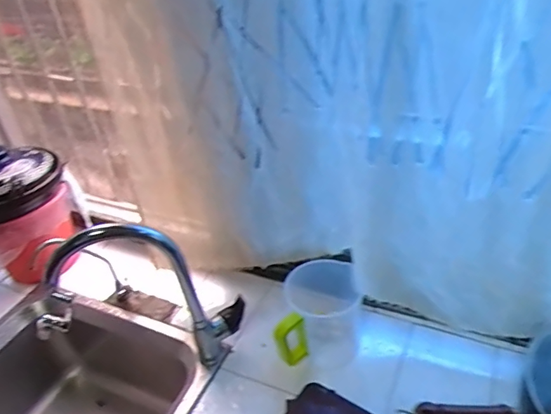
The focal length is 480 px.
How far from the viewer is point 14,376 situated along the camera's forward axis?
0.98 meters

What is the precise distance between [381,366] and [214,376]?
294 mm

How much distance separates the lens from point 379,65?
0.62 metres

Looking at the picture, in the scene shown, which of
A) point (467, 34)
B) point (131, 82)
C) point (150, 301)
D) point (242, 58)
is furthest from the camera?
point (150, 301)

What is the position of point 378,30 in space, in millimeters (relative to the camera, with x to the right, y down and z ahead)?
(130, -223, 606)

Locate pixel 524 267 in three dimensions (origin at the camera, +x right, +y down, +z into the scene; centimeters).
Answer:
(36.0, 8.7, 69.5)

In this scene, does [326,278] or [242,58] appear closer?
[242,58]

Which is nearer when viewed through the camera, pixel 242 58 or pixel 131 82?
pixel 242 58

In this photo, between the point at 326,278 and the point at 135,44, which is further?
the point at 326,278

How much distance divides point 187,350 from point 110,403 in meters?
0.29

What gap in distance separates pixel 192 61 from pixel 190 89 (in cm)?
5.1

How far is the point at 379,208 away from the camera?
0.76m

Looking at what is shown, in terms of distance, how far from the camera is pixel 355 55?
64.2 centimetres

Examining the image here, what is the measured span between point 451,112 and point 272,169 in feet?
0.99

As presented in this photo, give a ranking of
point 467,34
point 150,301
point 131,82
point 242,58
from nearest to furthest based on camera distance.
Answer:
point 467,34
point 242,58
point 131,82
point 150,301

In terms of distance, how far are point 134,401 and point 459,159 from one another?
0.82 m

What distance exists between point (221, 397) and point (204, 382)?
1.71 inches

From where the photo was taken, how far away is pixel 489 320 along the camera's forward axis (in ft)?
2.53

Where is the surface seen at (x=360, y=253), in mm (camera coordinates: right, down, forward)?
(148, 80, 831)

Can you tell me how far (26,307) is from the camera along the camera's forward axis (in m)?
1.02

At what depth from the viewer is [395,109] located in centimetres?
65.5

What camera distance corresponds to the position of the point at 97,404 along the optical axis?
1.05 meters

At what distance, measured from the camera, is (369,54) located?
0.63 metres
